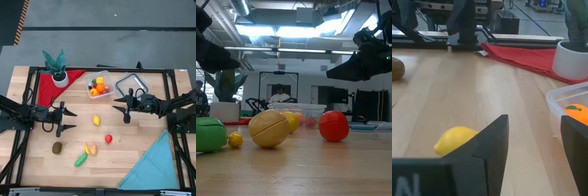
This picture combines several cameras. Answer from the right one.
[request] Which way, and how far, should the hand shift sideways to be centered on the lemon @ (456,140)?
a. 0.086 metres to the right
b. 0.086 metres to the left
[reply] b
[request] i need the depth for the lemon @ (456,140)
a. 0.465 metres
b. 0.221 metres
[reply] b
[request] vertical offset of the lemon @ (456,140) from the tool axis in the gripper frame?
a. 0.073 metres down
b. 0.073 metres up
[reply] a
